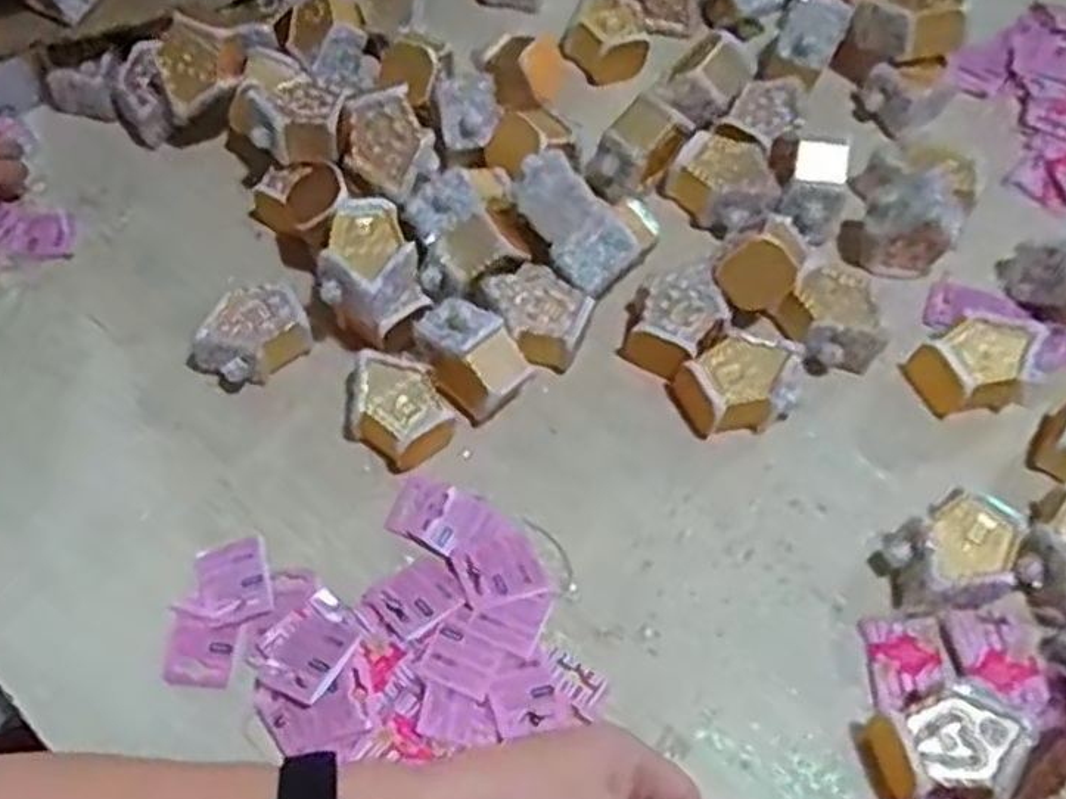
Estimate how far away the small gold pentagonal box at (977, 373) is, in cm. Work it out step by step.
Opposite edges: (899, 368), (1029, 367)
Physical span: about 9.4 cm
Apparent span = sqrt((1029 - 899)^2 + (368 - 367)^2) = 130 px
Focal length: about 990 px
Depth = focal length * physical span / apparent span = 990 * 9.4 / 130 = 71.6 cm
